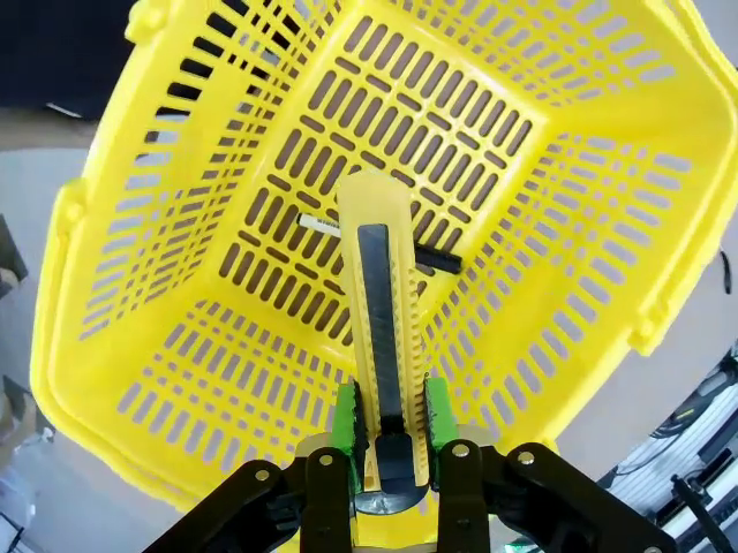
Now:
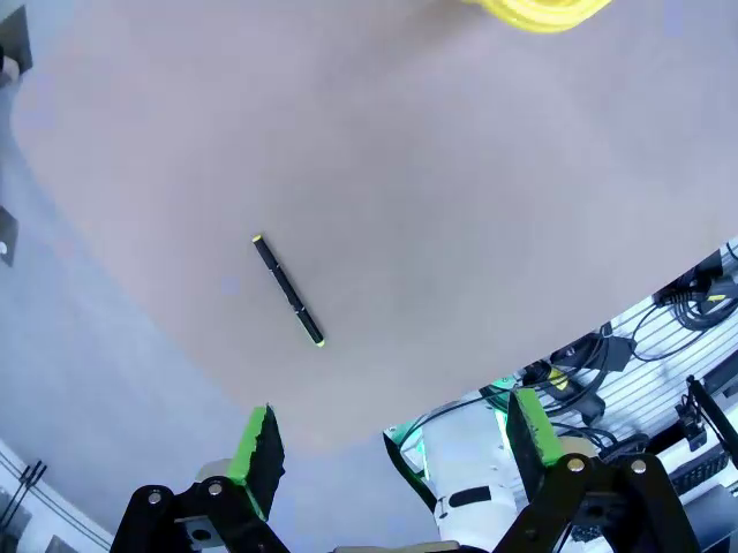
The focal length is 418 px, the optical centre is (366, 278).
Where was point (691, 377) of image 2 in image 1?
[671, 479]
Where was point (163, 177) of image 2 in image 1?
hidden
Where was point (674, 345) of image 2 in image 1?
[654, 451]
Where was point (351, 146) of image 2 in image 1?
hidden
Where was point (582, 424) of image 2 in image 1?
hidden
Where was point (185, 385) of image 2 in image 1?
hidden
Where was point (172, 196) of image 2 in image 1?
hidden
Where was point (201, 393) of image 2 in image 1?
hidden
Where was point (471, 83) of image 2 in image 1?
hidden
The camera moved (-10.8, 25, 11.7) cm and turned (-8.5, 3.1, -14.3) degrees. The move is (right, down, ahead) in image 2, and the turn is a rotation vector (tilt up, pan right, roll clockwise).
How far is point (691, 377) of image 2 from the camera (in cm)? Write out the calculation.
Match in image 1: (671, 479)
Lens distortion: too large to triangulate
Depth by eye ≈ 54.5 cm
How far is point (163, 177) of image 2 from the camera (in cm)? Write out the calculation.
Match in image 1: hidden, so can't triangulate
Depth by eye ≈ 36.3 cm
